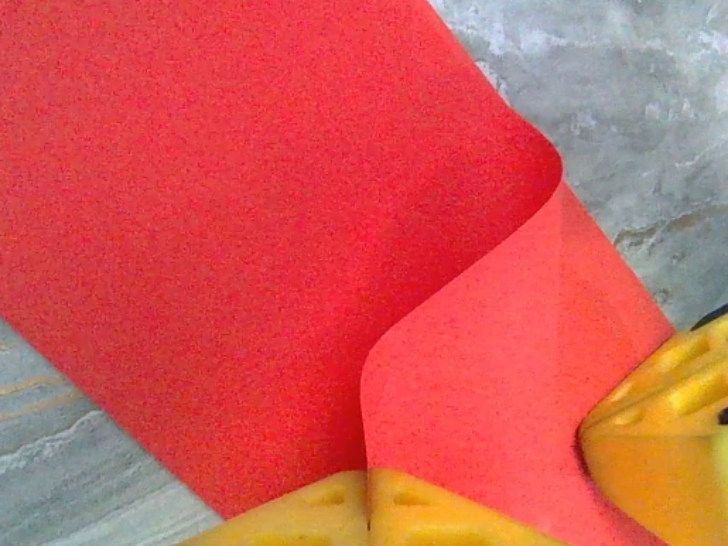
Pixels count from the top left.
Operator: Report the depth value at the spot at (255, 102).
[A] 101 mm [B] 26 mm [C] 52 mm
Robot: [A]
Operator: Does the camera see the spot at (643, 94) from a shorter distance than the spot at (389, 113)?
[A] No [B] Yes
Robot: [A]
Operator: How far do you reckon the spot at (643, 94) is from the spot at (550, 399)?
[A] 155 mm [B] 79 mm
Robot: [B]
Operator: What depth does the camera see the spot at (550, 399) at?
[A] 275 mm [B] 118 mm [C] 180 mm
Robot: [B]
Operator: From the viewpoint of this shot, is the spot at (426, 125) under 60 mm away?
[A] Yes [B] No
Robot: [B]
Operator: What's the camera depth reading for the spot at (515, 260)?
[A] 117 mm [B] 56 mm
Robot: [A]
